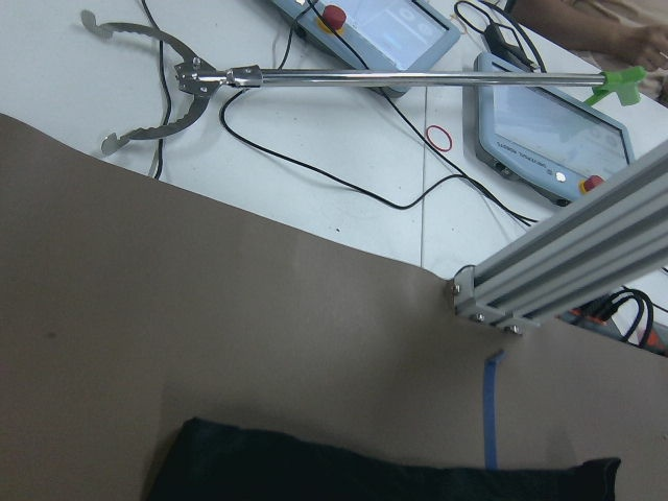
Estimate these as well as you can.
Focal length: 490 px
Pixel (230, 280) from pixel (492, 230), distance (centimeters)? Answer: 39.5 cm
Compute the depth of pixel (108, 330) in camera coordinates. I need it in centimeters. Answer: 26.2 cm
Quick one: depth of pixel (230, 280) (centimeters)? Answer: 30.5 cm
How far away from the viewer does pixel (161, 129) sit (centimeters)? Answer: 44.2 cm
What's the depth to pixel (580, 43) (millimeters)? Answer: 1066 mm
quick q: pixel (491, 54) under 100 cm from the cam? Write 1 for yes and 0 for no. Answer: 1
